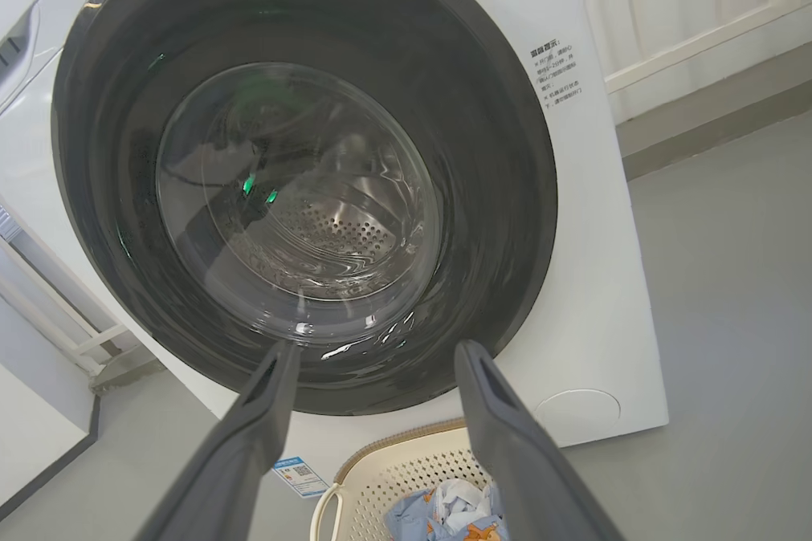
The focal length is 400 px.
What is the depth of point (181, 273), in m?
0.432
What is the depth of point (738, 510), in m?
0.388
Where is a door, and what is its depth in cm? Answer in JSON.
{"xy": [494, 201], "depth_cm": 33.2}
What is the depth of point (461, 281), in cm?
38.0
